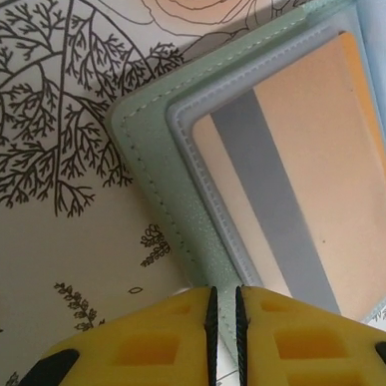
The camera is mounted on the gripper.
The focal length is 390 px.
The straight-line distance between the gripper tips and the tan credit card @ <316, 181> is 0.04 metres.
